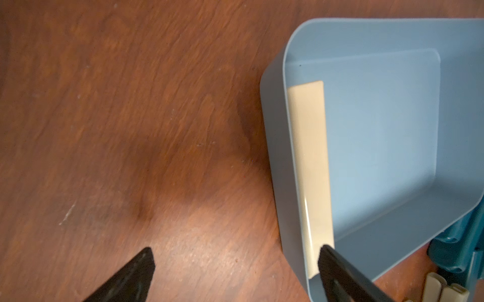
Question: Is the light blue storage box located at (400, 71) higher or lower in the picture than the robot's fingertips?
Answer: Higher

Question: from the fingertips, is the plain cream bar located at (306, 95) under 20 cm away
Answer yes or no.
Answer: Yes

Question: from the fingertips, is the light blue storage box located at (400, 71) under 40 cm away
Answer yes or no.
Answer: Yes

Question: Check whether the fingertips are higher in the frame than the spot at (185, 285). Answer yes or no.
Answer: Yes

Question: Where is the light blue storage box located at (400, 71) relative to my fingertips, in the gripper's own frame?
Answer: 17.7 cm right, 7.9 cm up and 14.0 cm forward

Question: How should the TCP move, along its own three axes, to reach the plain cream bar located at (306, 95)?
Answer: 4.0 cm right, 7.2 cm up and 4.2 cm forward

